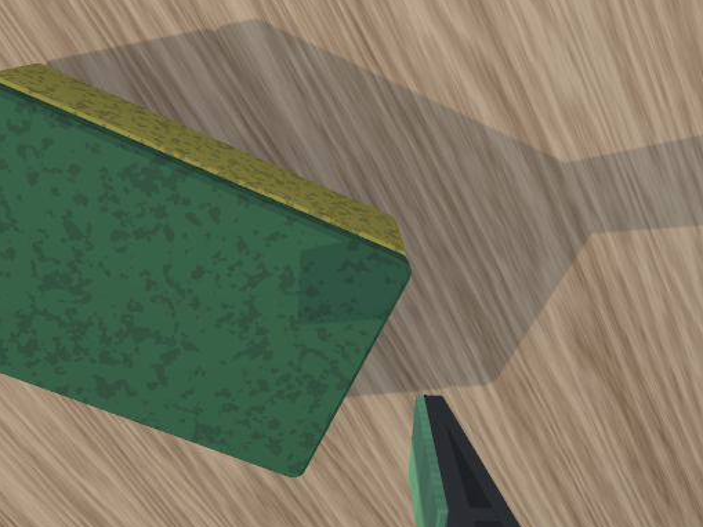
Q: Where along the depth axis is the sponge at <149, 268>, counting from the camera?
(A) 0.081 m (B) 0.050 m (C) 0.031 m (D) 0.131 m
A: D
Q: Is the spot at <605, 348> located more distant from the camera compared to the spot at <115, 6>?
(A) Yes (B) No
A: A
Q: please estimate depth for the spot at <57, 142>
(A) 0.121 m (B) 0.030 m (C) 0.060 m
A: A
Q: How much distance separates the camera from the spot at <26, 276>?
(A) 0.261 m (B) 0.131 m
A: B
